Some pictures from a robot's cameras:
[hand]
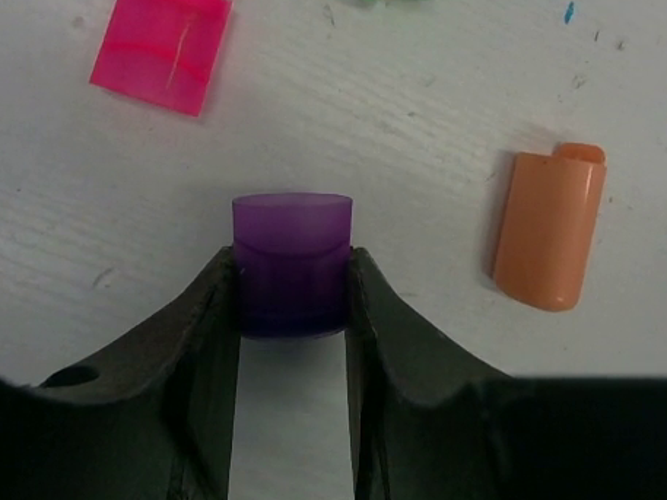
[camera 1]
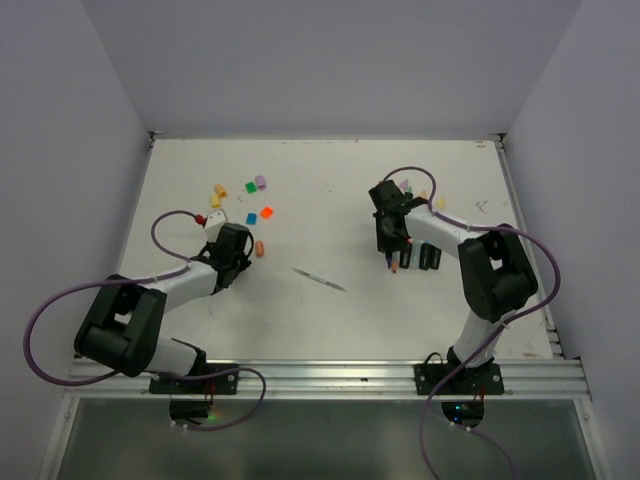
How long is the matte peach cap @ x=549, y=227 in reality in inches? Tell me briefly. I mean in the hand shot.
I'd guess 1.8 inches.
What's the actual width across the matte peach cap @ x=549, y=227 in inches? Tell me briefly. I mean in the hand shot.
Around 0.9 inches, I'd say.
